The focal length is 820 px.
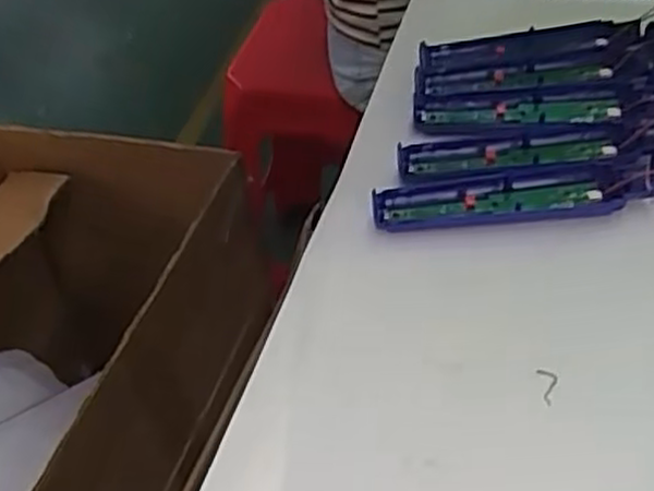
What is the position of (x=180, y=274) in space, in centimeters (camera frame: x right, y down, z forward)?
(-16.1, 3.3, 89.9)

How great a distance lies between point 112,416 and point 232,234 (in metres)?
0.273

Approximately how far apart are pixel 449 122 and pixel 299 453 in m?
0.292

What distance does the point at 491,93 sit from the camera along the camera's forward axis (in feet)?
2.014

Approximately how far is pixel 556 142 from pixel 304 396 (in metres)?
0.263

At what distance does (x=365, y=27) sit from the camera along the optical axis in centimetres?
108.5

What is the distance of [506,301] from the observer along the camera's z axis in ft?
1.568

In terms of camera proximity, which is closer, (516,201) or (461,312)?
(461,312)

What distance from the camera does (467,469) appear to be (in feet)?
1.297

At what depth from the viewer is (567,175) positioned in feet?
1.773

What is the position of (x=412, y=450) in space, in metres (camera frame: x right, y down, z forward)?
(0.043, 0.102, 0.402)

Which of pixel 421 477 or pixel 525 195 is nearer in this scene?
pixel 421 477

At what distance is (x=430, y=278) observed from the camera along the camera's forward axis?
0.496 metres

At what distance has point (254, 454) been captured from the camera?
0.402 meters

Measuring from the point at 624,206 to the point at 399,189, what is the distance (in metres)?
0.141

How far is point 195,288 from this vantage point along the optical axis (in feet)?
3.066

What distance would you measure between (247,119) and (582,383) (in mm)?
900

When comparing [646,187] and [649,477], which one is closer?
[649,477]

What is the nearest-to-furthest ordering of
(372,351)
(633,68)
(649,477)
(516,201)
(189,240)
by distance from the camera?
(649,477) < (372,351) < (516,201) < (633,68) < (189,240)

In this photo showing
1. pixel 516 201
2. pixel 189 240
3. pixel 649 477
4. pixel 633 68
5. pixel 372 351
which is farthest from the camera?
pixel 189 240

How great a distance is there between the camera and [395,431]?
1.348 feet

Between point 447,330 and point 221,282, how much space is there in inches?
21.58

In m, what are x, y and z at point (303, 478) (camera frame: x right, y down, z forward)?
(-0.012, 0.114, 0.393)
